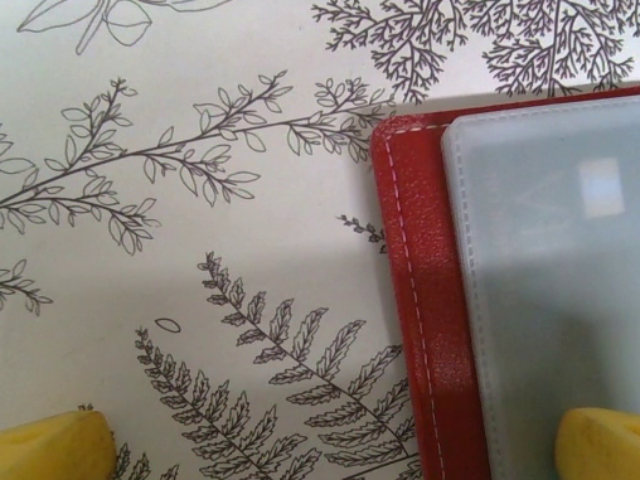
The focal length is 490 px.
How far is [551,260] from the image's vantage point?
0.092m

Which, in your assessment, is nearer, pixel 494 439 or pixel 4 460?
pixel 4 460

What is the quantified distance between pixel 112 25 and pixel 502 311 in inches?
3.83

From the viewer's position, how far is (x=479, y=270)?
0.302 ft

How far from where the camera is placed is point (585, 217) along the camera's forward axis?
9.3 cm

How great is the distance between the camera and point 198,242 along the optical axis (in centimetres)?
10.0

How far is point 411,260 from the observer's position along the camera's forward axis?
94mm

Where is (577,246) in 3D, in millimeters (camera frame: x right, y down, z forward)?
(50, 1, 92)

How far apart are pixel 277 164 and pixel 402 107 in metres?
0.029

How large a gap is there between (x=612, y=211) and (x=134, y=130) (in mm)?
97

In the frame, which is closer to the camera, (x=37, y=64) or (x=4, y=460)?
(x=4, y=460)

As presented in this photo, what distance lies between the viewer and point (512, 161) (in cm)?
9.3

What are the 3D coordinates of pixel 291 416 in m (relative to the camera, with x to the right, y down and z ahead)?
(-0.006, 0.035, 0.097)

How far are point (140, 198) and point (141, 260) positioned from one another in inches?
0.49

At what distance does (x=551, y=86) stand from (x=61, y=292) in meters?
0.110

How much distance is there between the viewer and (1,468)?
6.6cm

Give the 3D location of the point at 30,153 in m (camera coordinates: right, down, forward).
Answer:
(-0.058, -0.017, 0.101)

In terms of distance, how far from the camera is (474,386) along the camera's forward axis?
93mm

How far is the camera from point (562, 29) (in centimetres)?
10.5
